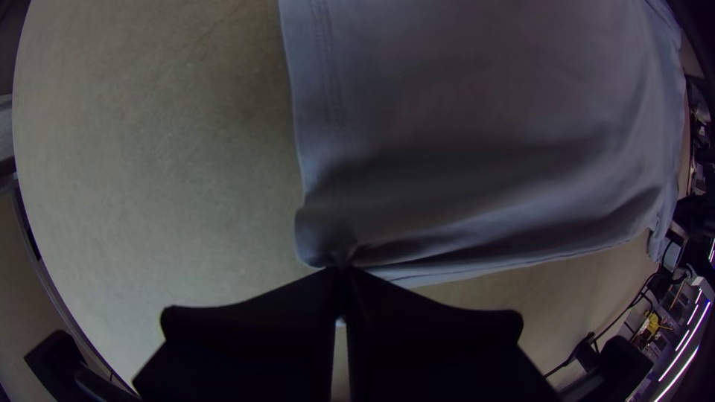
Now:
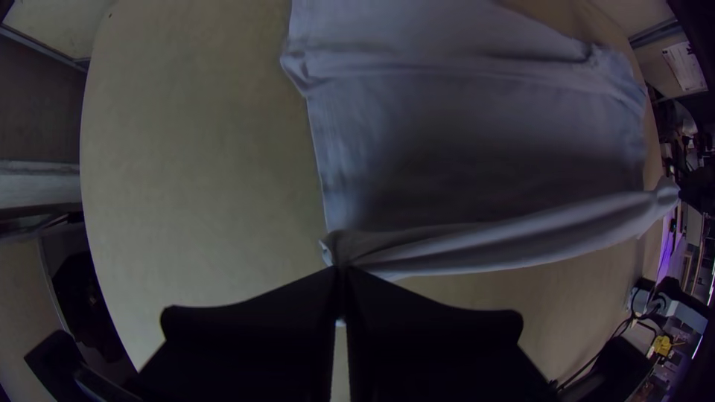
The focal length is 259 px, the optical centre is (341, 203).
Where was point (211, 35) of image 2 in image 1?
out of view
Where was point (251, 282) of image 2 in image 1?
[147, 125]
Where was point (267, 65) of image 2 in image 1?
out of view
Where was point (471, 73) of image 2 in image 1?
out of view
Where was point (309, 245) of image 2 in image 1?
[244, 33]
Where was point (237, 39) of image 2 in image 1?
out of view
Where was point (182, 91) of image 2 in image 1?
out of view
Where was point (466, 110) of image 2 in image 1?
out of view
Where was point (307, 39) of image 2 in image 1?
out of view
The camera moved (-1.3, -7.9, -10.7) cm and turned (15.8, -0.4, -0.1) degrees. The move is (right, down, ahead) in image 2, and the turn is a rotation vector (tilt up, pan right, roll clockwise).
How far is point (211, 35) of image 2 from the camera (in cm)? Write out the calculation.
Match in image 1: out of view, so can't triangulate
Depth by eye ≈ 19.2 cm
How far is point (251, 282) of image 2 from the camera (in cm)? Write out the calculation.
Match in image 1: (147, 125)
Lens distortion: too large to triangulate
Depth by eye ≈ 20.7 cm
